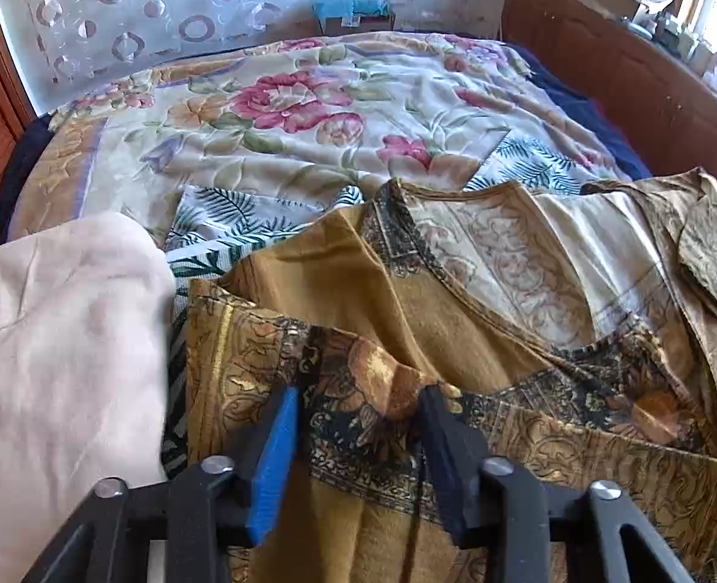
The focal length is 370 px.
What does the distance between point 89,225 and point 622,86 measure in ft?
5.559

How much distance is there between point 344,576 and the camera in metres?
0.088

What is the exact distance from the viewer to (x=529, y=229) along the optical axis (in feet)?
0.549

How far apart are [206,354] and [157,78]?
3.247 feet

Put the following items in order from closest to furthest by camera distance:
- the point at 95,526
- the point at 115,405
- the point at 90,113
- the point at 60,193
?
1. the point at 95,526
2. the point at 115,405
3. the point at 60,193
4. the point at 90,113

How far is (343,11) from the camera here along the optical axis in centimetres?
125.3

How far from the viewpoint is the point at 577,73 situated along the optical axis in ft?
4.069

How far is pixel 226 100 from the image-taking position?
27.47 inches

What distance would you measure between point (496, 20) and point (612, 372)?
6.957 ft

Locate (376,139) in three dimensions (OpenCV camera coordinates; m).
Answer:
(0.031, -0.268, 0.618)

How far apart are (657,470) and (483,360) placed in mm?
92

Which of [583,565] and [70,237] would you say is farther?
[70,237]

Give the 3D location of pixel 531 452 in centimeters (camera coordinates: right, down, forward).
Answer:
(6.1, 5.6, 11.1)

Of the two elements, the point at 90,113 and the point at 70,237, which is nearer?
the point at 70,237

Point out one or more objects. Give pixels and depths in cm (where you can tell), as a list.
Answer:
- cream cloth [42, 384]: 8.1 cm
- wooden headboard [667, 101]
- mustard-gold garment [427, 324]: 13.8 cm

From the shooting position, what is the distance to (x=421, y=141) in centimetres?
62.1

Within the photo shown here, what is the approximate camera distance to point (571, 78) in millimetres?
1288

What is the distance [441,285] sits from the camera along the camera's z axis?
5.81 inches
